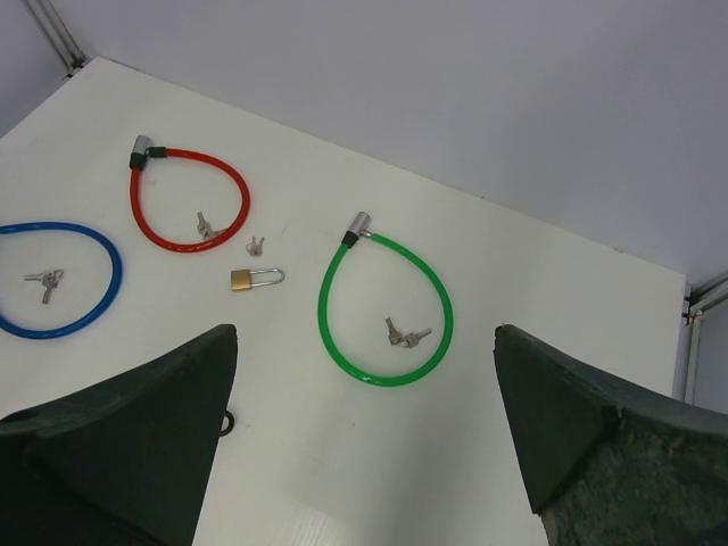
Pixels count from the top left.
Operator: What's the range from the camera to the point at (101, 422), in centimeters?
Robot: The camera is 7.3 cm from the point at (101, 422).
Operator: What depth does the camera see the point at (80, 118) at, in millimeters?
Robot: The camera is 766 mm from the point at (80, 118).
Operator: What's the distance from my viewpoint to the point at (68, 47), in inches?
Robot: About 32.8 in.
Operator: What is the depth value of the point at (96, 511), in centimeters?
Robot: Approximately 7.3 cm.
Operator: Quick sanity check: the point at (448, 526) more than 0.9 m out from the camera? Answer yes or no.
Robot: no
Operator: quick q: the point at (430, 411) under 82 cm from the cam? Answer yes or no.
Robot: yes
